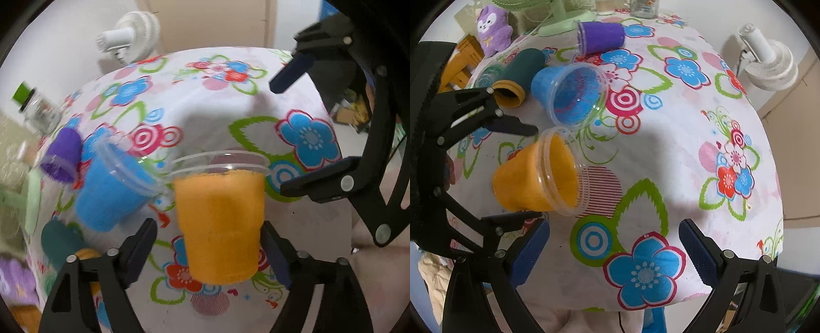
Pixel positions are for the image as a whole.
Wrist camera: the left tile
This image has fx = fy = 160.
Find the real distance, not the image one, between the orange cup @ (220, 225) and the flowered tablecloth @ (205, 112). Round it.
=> 15 cm
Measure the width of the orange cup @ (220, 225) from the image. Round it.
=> 6 cm
